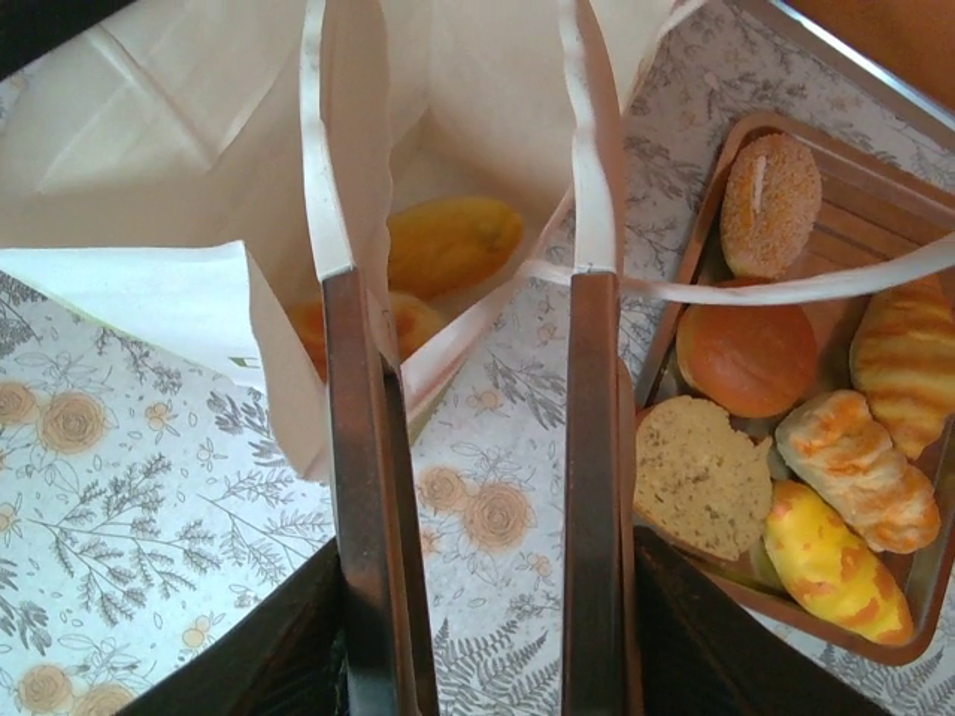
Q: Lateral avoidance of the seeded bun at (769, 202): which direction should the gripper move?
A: Left
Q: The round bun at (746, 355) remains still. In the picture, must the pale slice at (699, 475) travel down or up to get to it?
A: Up
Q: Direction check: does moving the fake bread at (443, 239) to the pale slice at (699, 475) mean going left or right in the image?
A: Right
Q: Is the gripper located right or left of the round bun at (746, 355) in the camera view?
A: Left
